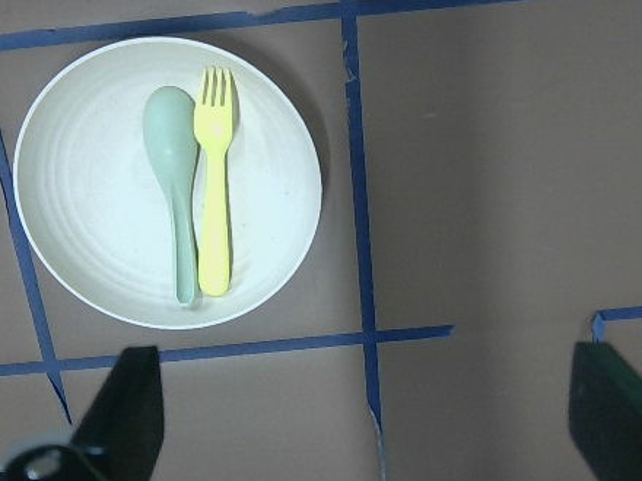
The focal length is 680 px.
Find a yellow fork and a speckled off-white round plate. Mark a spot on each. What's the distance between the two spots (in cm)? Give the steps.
Yellow fork: at (213, 110), depth: about 43.1 cm
Speckled off-white round plate: at (88, 191), depth: about 46.3 cm
Offset across the image: about 10.4 cm
Depth offset = 46.3 - 43.1 = 3.2 cm
Total distance = sqrt(offset across the image^2 + depth offset^2) = sqrt(10.4^2 + 3.2^2) = 10.9 cm
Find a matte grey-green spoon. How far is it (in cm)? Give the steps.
Pixel: (172, 146)
Edges: (165, 86), (187, 305)
Span in pixels = sqrt((187 - 165)^2 + (305 - 86)^2) = 220 px
True span: about 15.1 cm
Depth = focal length * true span / span in pixels = 680 * 15.1 / 220 = 46.7 cm
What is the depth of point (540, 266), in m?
0.49
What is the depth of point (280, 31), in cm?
43.5
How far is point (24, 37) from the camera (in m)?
0.43
